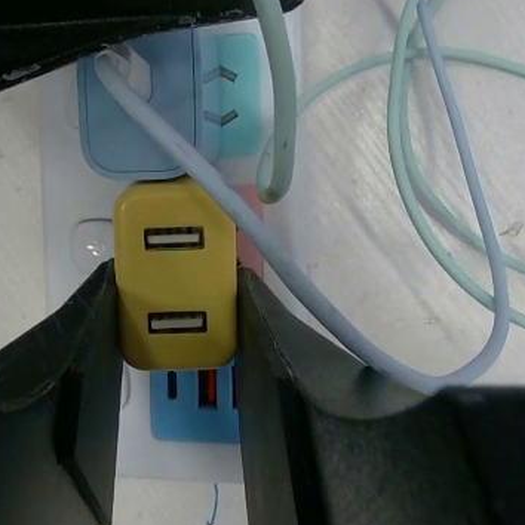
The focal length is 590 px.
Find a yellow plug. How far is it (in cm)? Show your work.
Pixel: (175, 238)
Opposite edges: (173, 181), (179, 368)
Size in pixels = √((179 - 173)² + (368 - 181)²) = 187 px
True size ≈ 4.2 cm
Distance = focal length × true size / size in pixels = 590 × 4.2 / 187 = 13.3 cm
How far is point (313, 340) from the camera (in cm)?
9.7
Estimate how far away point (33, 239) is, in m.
0.209
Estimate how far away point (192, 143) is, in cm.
13.4
